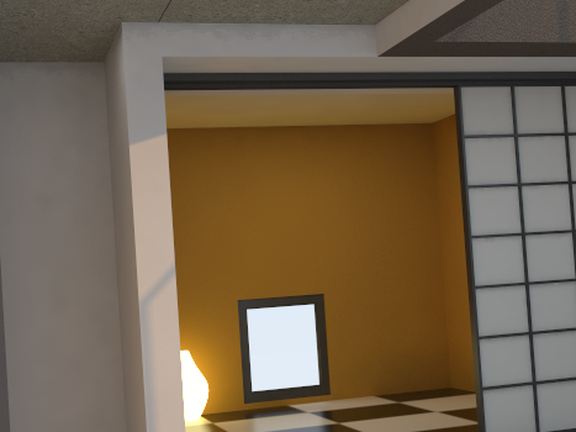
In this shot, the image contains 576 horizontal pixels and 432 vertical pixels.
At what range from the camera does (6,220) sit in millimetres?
5335

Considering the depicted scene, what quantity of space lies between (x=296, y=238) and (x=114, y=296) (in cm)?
285

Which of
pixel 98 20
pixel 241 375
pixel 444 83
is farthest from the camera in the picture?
pixel 241 375

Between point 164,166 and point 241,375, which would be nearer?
point 164,166

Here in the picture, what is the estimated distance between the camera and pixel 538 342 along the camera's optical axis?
5612 millimetres

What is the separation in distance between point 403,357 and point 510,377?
2734 millimetres

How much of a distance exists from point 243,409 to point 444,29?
4.17m

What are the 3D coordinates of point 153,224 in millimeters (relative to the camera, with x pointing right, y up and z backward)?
(-567, -35, -4689)

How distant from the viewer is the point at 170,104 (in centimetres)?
691

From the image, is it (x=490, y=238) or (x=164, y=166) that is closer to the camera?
(x=164, y=166)

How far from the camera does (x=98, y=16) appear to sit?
4600mm

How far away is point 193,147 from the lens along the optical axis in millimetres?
7979

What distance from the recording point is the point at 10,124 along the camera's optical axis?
5.37 meters

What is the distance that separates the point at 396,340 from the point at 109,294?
335cm

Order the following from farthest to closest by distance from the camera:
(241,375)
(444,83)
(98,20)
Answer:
(241,375)
(444,83)
(98,20)

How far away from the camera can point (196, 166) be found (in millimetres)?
7973

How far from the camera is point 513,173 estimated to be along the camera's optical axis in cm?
565

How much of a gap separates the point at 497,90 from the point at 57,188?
2.29 m

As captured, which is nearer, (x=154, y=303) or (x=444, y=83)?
(x=154, y=303)

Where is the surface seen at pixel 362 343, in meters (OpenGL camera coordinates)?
(0.56, -0.96, -8.18)

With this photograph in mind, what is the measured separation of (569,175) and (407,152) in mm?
2757

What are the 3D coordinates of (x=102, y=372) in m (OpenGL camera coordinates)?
(-0.90, -0.76, -5.39)

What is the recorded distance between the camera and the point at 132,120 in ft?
15.4
